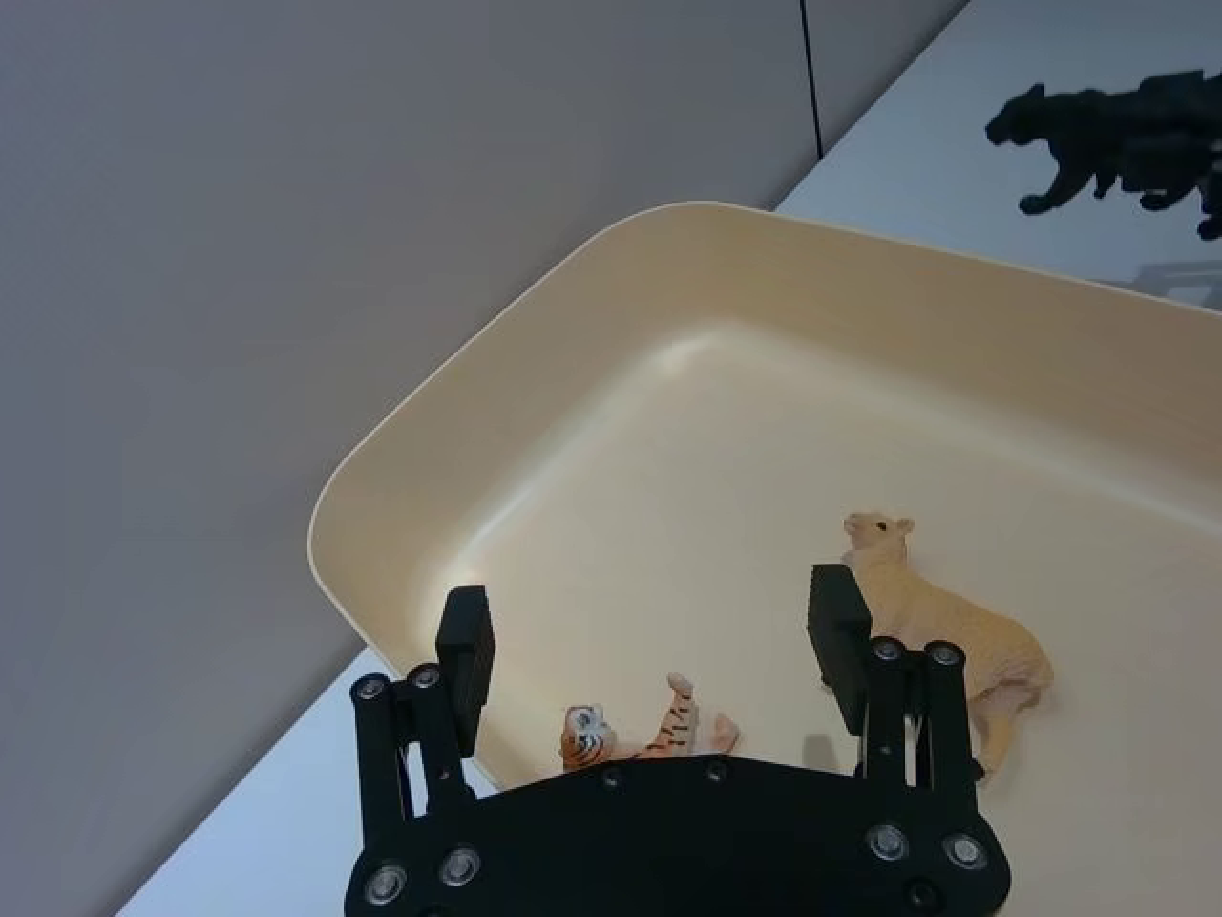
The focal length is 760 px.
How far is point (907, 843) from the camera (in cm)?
10.5
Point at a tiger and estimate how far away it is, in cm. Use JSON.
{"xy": [674, 730], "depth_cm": 27.6}
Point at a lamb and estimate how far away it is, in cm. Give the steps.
Position in the image: (953, 625)
Edge pixels: (857, 513), (1019, 716)
Size in pixels = √((1019 − 857)² + (716 − 513)²) = 260 px
Physical size ≈ 8.6 cm
Depth = focal length × physical size ÷ size in pixels = 760 × 8.6 ÷ 260 = 25.1 cm
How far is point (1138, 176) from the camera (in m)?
0.275
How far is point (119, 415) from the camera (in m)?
0.240
